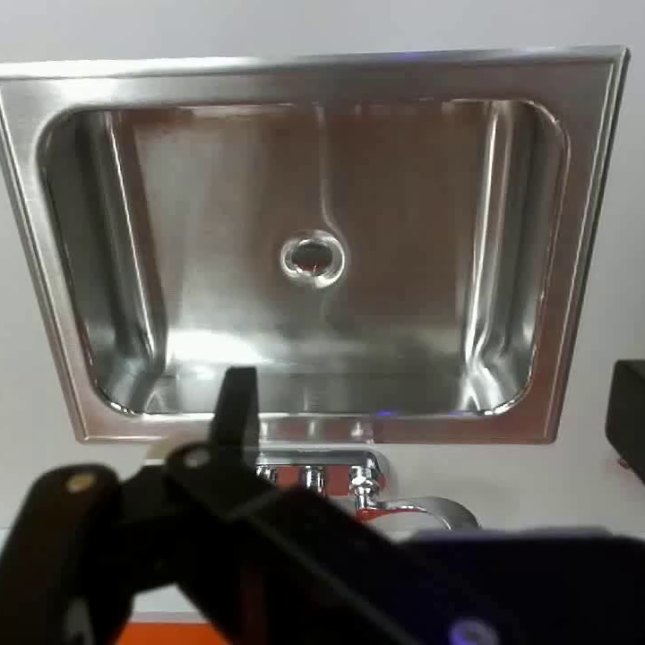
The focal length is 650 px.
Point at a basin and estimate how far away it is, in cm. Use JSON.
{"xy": [310, 218], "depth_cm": 65.3}
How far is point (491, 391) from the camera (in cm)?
67.0
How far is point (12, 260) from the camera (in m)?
0.579
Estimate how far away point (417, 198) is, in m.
0.635
